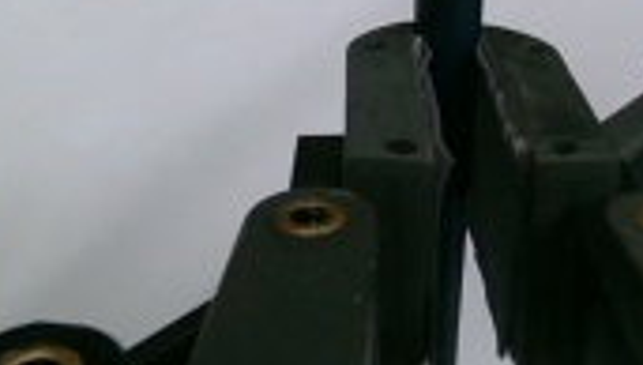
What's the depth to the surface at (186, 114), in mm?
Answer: 301
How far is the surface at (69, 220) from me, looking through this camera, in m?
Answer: 0.265
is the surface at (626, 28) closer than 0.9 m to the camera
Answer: yes
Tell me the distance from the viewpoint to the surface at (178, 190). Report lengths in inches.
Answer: 11.1
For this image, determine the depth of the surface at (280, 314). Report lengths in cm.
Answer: 6.4
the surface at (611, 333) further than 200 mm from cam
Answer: no
